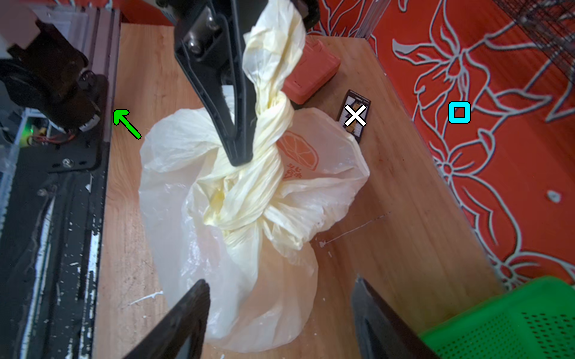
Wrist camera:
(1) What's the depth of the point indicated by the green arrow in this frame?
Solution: 390 mm from the camera.
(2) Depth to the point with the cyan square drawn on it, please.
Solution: Around 482 mm.
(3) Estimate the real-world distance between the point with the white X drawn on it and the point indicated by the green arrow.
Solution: Looks like 509 mm.
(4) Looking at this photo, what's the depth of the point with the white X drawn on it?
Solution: 490 mm, roughly.
